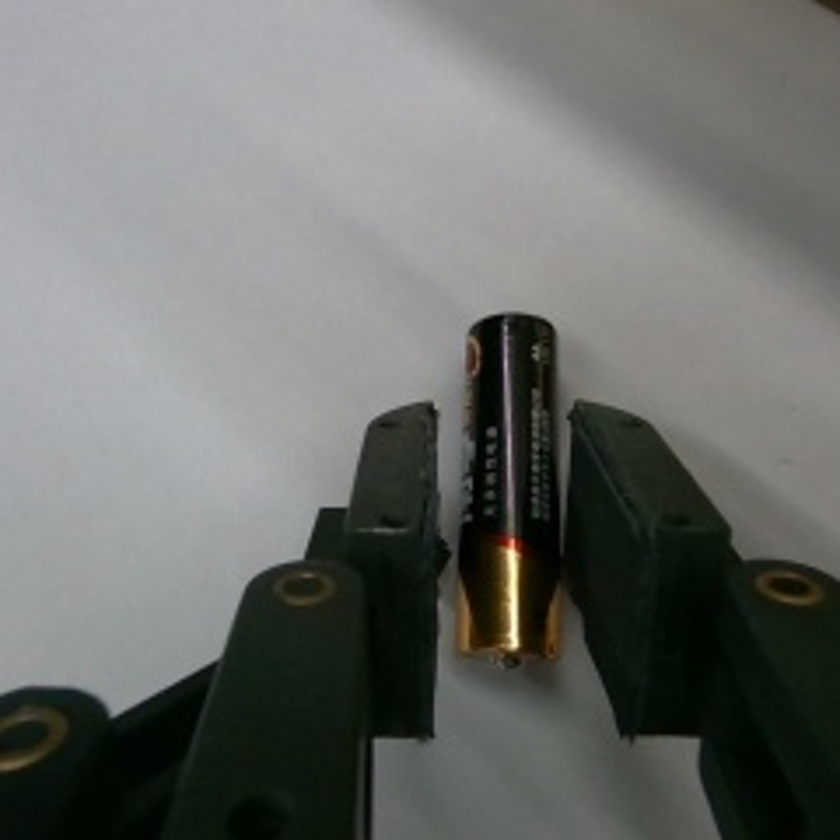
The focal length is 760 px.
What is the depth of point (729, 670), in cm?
6.8
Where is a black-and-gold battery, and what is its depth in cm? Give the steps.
Position in the image: (505, 488)
Edge pixels: (470, 488), (558, 488)
Apparent size = 558 - 470 = 88 px
Physical size: about 1.2 cm
Depth = focal length * physical size / apparent size = 760 * 1.2 / 88 = 10.4 cm
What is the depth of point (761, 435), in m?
0.118
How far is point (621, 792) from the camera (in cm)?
10.0
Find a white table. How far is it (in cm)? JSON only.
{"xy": [50, 264], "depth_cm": 13.3}
